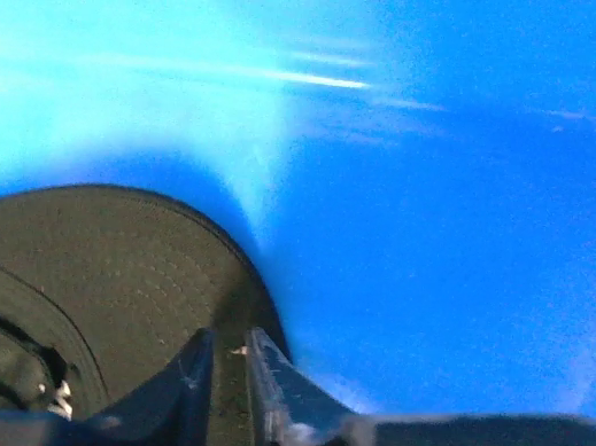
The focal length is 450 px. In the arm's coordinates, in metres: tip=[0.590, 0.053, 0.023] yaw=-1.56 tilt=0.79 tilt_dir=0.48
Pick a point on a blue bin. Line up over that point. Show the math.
Blue bin: at (393, 151)
Spot straight below the gripper: (236, 332)
Error right in the picture ~ 0.048 m
Error up in the picture ~ 0.057 m
Picture right, in the arm's axes = (cos(yaw), sin(yaw)) = (cos(-1.56), sin(-1.56)) = (0.011, -1.000)
Picture up, in the arm's axes = (-sin(yaw), cos(yaw)) = (1.000, 0.011)
Move = error right * picture right + error up * picture up = 0.048 * (0.011, -1.000) + 0.057 * (1.000, 0.011) = (0.058, -0.047) m
Goal = tip + move = (0.590, 0.053) + (0.058, -0.047) = (0.648, 0.006) m
Distance to move = sqrt(0.058**2 + (-0.047)**2) = 0.075 m
Lined up before moving (within 0.02 m)? 0.075 >= 0.02, so no
